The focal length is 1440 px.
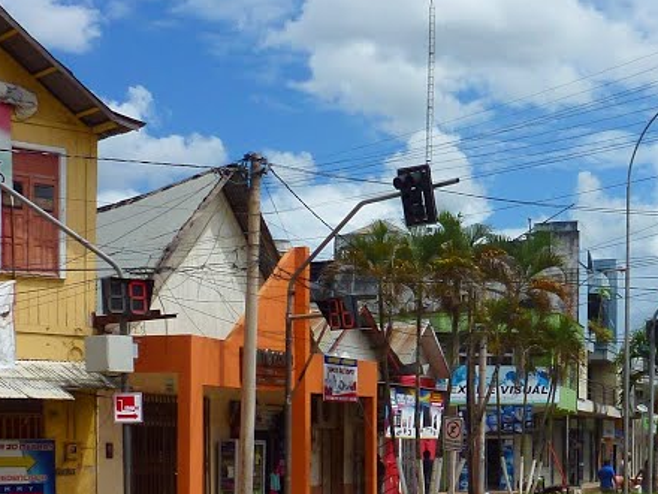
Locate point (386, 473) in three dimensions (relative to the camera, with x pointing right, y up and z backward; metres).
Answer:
(1.68, -6.60, -41.73)

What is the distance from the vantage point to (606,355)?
72.3 meters

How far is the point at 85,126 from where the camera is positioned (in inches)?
1107

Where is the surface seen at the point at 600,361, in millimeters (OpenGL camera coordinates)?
(13941, -5880, -73437)

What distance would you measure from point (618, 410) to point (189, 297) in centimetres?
4499

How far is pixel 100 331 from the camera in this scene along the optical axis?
28.1 metres

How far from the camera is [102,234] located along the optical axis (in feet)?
107

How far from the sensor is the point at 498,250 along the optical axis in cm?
3751

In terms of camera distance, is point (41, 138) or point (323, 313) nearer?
point (41, 138)

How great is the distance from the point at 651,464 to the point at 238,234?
14.1 m

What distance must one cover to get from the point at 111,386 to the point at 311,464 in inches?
440

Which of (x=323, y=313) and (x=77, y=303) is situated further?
(x=323, y=313)

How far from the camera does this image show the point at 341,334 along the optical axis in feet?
112

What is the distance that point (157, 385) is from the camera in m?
29.7

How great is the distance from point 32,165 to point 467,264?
13200 millimetres

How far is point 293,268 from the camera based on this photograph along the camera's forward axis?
3256 centimetres

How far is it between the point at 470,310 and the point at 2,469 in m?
15.8

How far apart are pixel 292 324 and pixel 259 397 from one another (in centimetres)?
457

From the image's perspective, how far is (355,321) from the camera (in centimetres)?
3593

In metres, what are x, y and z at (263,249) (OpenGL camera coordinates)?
(-1.43, -0.05, -31.77)
